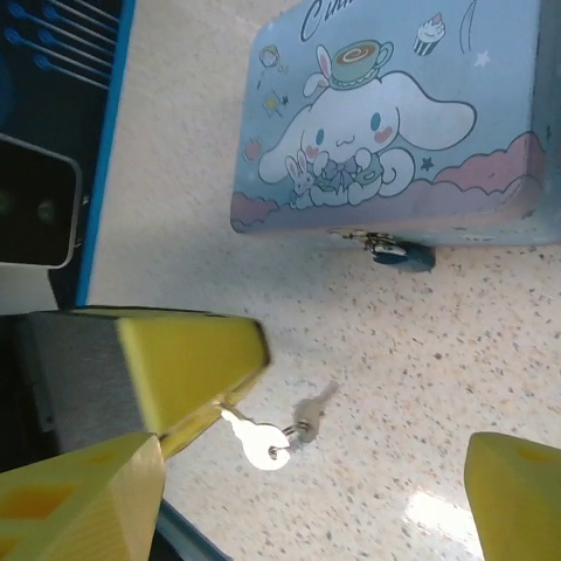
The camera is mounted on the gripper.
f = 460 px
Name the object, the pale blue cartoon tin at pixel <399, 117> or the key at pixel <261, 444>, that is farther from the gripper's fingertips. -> pale blue cartoon tin
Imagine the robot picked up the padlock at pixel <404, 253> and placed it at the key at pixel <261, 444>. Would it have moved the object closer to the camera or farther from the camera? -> closer
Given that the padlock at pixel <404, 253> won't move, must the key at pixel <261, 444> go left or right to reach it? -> right
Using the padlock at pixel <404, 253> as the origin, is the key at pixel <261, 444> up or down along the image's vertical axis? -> down
